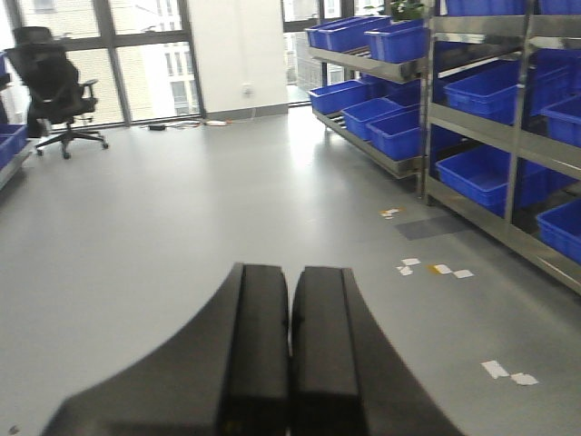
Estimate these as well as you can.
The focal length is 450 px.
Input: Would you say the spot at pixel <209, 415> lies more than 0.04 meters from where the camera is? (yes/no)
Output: yes
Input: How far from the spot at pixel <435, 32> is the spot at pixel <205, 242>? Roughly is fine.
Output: The distance is about 1.5 meters.
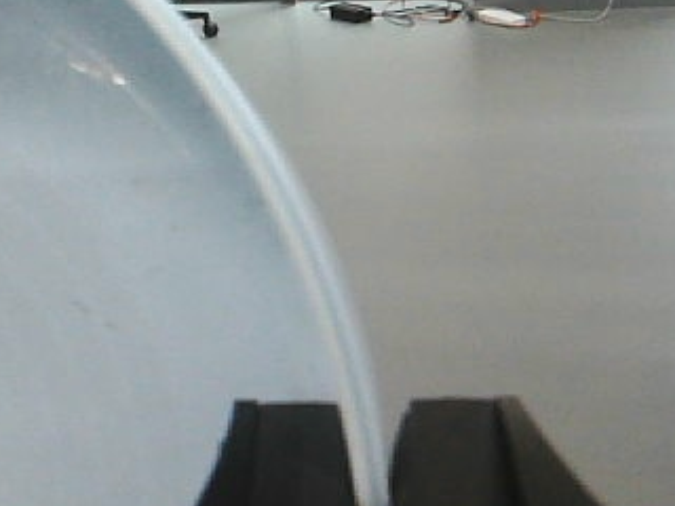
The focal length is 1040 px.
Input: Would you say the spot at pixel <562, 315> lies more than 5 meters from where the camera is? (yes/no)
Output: no
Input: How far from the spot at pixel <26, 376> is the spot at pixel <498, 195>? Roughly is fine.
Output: The distance is about 2.4 meters.
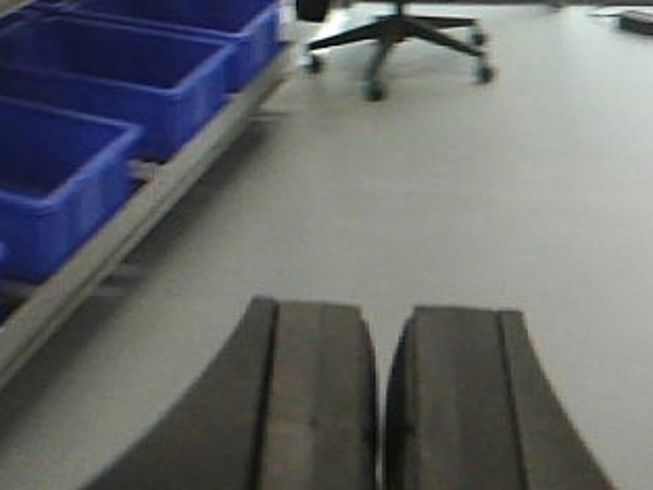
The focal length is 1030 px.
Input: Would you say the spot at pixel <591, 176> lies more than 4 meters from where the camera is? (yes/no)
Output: no
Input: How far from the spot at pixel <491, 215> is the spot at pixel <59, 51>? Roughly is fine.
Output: The distance is about 1.1 meters.
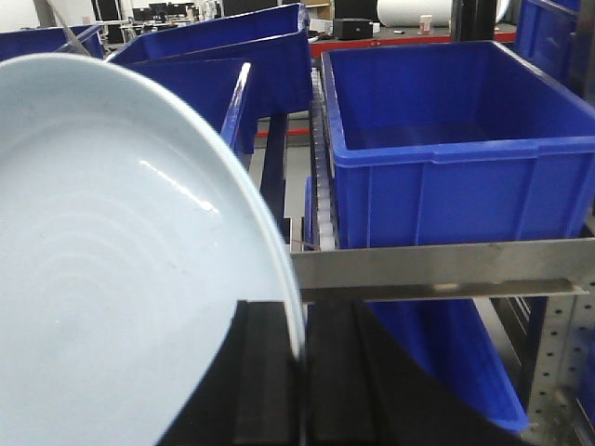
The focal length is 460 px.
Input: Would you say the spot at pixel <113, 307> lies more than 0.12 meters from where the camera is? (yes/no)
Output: yes
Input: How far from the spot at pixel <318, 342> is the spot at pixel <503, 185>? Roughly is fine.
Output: The distance is about 0.5 meters.
